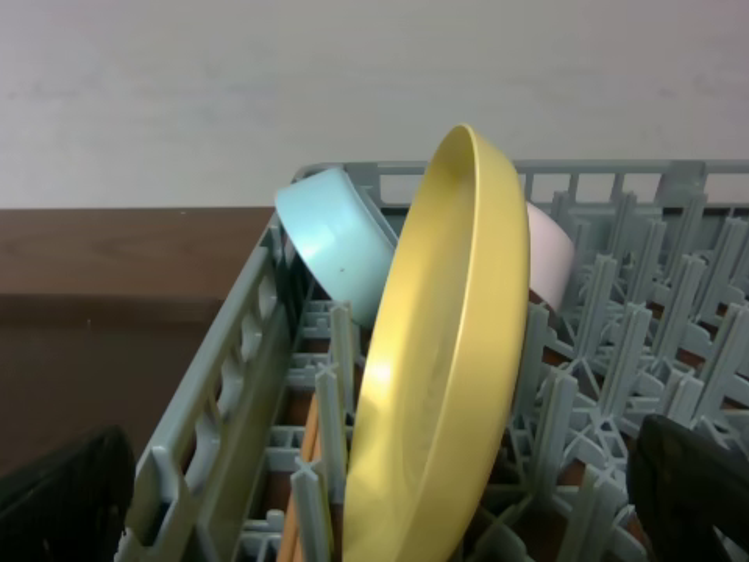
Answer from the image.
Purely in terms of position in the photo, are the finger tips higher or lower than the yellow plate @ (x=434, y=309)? The finger tips are lower in the photo.
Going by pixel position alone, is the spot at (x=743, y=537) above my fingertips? No.
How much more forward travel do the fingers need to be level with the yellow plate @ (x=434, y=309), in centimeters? Close to 15.5 centimeters.
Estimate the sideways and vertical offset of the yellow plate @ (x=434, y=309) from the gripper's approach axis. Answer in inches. Move the gripper 1.2 inches to the right and 2.0 inches down.
